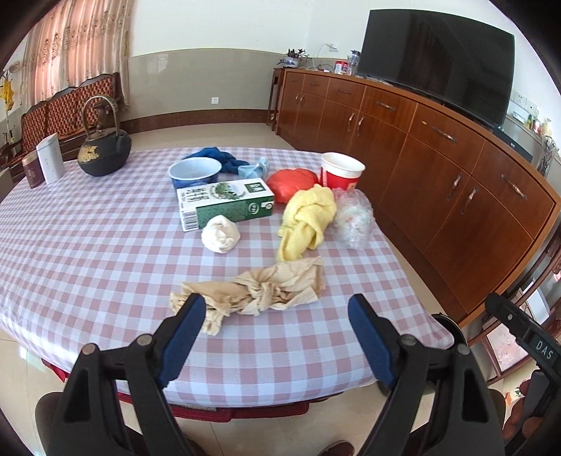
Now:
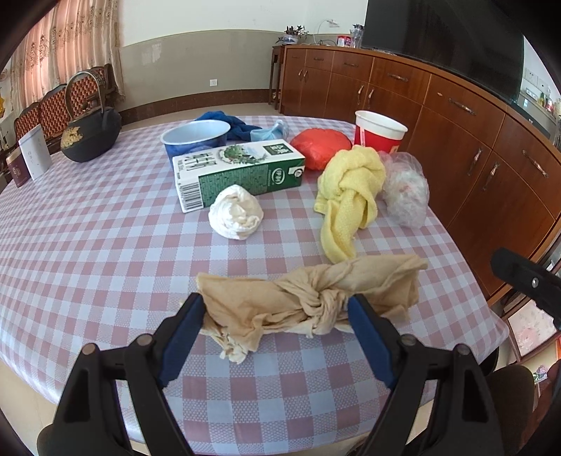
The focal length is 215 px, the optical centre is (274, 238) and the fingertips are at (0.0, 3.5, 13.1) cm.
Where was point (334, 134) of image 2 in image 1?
[301, 174]
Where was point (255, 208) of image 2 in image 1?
[233, 232]
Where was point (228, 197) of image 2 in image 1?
[215, 224]
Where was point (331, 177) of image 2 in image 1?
[289, 211]
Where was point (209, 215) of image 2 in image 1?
[202, 235]
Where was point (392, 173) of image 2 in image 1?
[343, 207]
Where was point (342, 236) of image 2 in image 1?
[290, 254]
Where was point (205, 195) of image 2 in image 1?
[200, 220]
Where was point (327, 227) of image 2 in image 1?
[280, 247]
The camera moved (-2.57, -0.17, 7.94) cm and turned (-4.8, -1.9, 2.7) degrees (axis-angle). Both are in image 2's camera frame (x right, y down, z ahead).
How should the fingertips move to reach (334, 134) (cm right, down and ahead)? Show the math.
Same point in image 1: (301, 174)
Lens distortion: too large to triangulate
Depth by eye ≈ 22.9 cm
Right of the camera ≈ 7.2 cm
Down from the camera ≈ -12.6 cm
Offset = (right, down, depth) − fingertips = (7.2, -12.6, 22.9) − (0.0, 3.5, 13.1) = (7.2, -16.1, 9.8) cm
Between the fingers? no
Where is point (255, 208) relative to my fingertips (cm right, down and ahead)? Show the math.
Same point in image 1: (233, 232)
Lens distortion: small
With the camera's turn undone = (233, 232) rotated by (4.8, 1.9, -2.7) degrees = (239, 216)
Parallax in x = 239 − 255 = -16 px
Pixels from centre = 239 − 274 = -35 px
Depth = (focal length × move right − pixels from centre × move ahead) / parallax = (215 × (-2.57) − (-35) × 7.94) / (-16) = (-552.55 − (-277.9)) / (-16) = -274.65 / (-16) = 17.2 cm
Right of the camera = (x − centre x) × depth / focal length = (255 − 274) × 17.2 / 215 = -1.5 cm
Down from the camera = (y − centre y) × depth / focal length = (208 − 238) × 17.2 / 215 = -2.4 cm
Offset = (right, down, depth) − fingertips = (-1.5, -2.4, 17.2) − (0.0, 3.5, 13.1) = (-1.5, -5.9, 4.1) cm
Between the fingers? no
